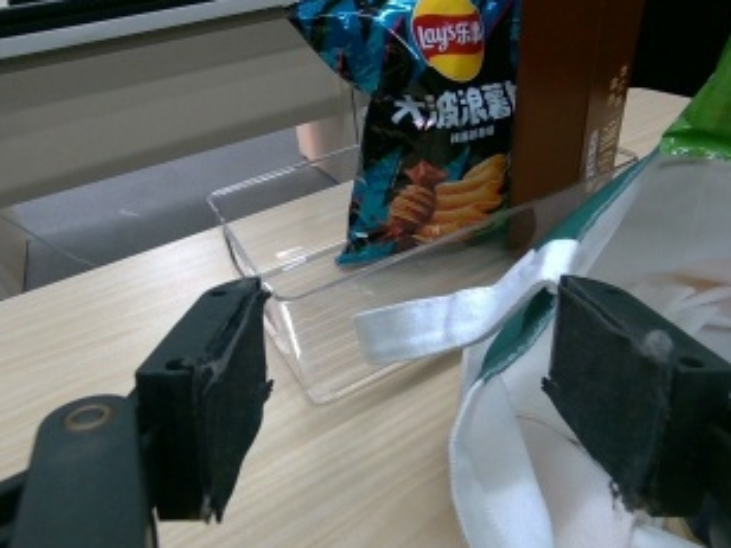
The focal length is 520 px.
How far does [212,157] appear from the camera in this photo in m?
2.413

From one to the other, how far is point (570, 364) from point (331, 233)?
36.6 centimetres

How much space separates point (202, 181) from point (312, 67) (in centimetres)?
84.8

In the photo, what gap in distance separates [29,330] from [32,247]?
1768 mm

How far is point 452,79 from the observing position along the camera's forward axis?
312mm

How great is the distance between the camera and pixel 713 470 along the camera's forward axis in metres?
0.067

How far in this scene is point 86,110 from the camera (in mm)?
1368

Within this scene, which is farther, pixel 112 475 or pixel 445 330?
pixel 445 330

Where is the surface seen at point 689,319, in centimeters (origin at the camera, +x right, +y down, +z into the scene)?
(18.5, 2.6, 29.1)

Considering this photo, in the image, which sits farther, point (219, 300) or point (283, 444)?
point (283, 444)

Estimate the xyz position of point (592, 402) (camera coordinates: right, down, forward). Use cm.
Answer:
(3.7, 2.1, 8.4)

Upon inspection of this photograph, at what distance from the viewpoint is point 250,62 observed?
1.505m

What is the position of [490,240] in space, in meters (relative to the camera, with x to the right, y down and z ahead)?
(0.075, -0.020, 0.308)

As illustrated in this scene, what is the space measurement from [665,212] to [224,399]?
0.888 feet

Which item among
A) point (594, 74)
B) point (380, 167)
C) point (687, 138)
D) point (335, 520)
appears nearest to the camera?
point (687, 138)

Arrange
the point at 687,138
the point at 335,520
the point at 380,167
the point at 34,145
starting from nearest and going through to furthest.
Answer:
the point at 687,138 → the point at 335,520 → the point at 380,167 → the point at 34,145

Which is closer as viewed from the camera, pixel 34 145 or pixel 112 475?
pixel 112 475

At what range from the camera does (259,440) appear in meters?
0.289

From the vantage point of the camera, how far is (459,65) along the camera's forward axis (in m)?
0.313

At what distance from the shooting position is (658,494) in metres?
0.069

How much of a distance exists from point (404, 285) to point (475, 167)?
107 millimetres

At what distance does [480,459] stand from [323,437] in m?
0.133

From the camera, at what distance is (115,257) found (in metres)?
1.764
